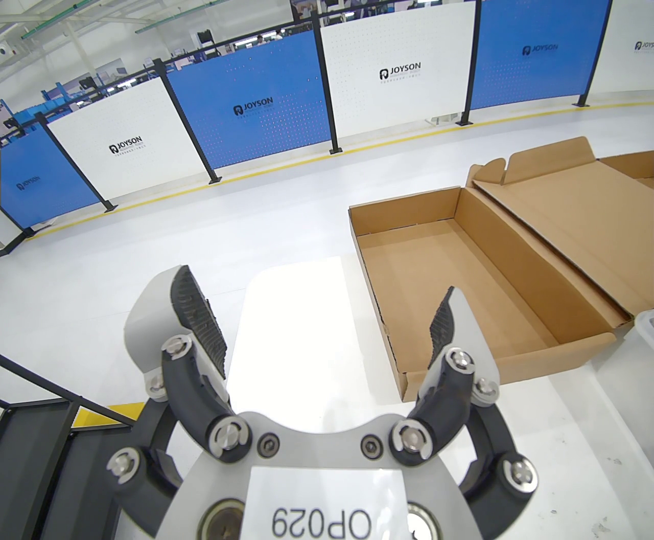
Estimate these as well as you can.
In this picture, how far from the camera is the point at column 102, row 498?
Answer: 0.63 metres
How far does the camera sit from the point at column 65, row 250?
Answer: 2.20 metres
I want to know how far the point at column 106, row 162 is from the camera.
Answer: 2.35 metres
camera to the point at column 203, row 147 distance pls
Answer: 2.38 metres
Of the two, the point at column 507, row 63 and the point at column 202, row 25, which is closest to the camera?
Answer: The point at column 507, row 63
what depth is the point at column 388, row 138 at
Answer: 2.46 metres
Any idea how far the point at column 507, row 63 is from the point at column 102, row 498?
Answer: 3.78 metres
